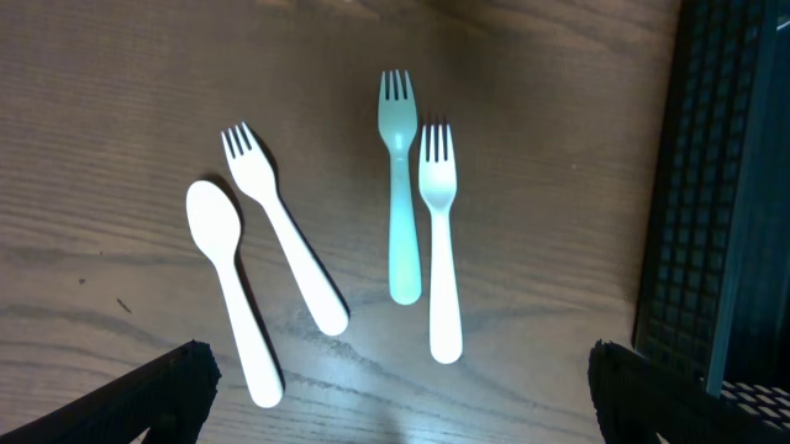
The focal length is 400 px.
The straight-line distance between the gripper tips and the white spoon seen at 215,223 is 0.217 meters.
The lateral move that lines the hand up with the white fork seen at 437,156 is 0.027 meters to the right.
The forward distance from the fingertips along the tool axis to the white fork seen at 437,156 is 0.195 meters.
